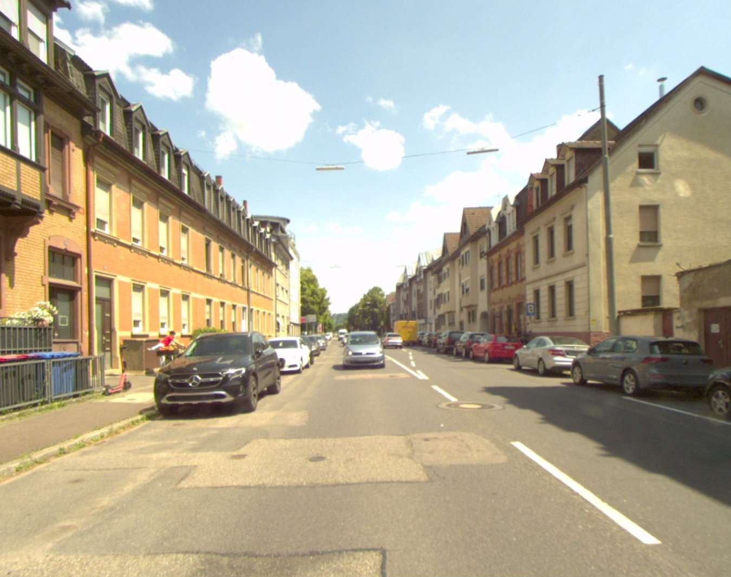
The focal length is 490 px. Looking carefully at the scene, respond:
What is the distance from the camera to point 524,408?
33.0 ft

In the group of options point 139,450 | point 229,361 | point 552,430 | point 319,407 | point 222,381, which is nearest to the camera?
point 139,450

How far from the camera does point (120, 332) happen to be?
17266mm

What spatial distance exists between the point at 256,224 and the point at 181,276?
16.3 metres

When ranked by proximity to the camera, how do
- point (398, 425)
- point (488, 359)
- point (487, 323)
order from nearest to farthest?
point (398, 425), point (488, 359), point (487, 323)

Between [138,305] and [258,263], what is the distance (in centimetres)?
1962

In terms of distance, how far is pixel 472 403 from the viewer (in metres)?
10.7

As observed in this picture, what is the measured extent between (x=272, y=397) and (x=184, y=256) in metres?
13.7

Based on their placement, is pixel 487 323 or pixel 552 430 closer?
pixel 552 430

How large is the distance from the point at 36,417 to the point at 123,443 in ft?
8.46

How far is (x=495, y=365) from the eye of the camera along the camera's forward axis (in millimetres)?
22335

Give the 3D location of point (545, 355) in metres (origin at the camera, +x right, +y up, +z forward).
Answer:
(6.20, -2.34, 16.78)

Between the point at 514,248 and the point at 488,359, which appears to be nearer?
the point at 488,359

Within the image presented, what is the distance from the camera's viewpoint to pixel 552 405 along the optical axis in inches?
416

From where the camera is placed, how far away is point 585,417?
9.13 m

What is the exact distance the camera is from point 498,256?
37736 mm

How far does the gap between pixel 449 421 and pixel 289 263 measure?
163 feet

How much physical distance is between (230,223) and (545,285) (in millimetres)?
19307

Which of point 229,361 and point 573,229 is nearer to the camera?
point 229,361

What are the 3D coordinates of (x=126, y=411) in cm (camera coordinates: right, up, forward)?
(-512, -265, 1040)

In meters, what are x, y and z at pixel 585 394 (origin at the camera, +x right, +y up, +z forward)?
(5.64, -2.74, 12.39)

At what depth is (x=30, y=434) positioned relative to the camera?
7.95m

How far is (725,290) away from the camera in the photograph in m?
13.8
